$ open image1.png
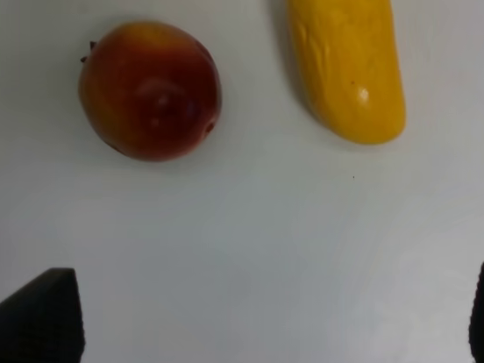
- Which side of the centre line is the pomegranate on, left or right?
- Left
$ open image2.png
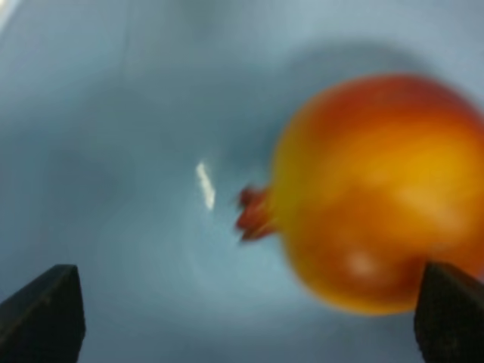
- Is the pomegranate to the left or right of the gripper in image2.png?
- Right
